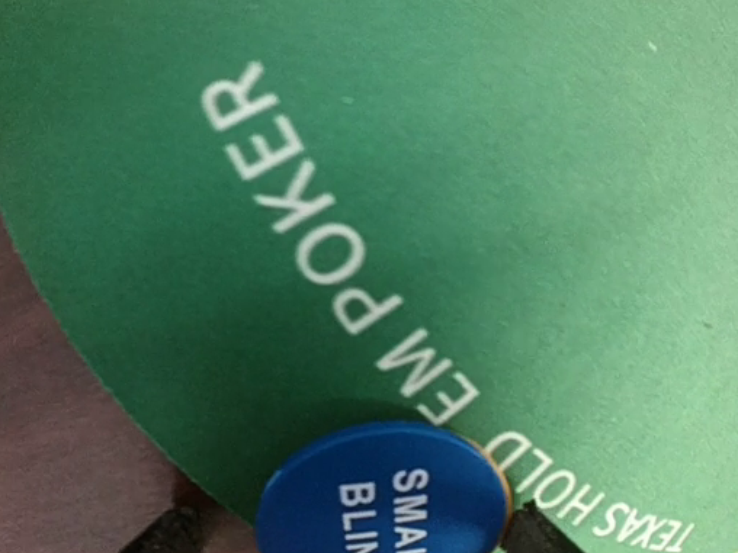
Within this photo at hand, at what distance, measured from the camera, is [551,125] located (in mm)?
76

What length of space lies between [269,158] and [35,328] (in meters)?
0.054

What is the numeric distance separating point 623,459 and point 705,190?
0.061 meters

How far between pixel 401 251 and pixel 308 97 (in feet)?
0.093

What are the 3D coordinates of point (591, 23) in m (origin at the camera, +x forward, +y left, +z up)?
(0.072, -0.039, 0.044)

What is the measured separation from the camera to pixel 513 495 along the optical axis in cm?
9.4

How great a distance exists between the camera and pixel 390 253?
7.8cm

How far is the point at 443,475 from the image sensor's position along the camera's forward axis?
0.264 ft

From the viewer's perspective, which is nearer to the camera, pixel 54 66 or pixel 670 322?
pixel 54 66

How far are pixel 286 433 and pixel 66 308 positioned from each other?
4.6 centimetres

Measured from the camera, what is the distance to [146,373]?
0.259ft

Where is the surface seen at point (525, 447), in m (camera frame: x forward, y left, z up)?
(0.091, -0.032, -0.034)

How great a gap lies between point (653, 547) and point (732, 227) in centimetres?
8.8

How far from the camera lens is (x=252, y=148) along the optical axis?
72 mm

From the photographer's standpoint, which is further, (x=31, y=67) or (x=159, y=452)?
(x=159, y=452)

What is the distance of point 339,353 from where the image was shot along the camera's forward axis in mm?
81

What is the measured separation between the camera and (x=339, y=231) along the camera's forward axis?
7.6 cm

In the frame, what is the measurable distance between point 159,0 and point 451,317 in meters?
0.071

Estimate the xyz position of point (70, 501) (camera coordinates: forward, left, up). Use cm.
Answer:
(8.6, 6.5, -4.9)

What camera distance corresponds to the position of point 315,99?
0.071 metres
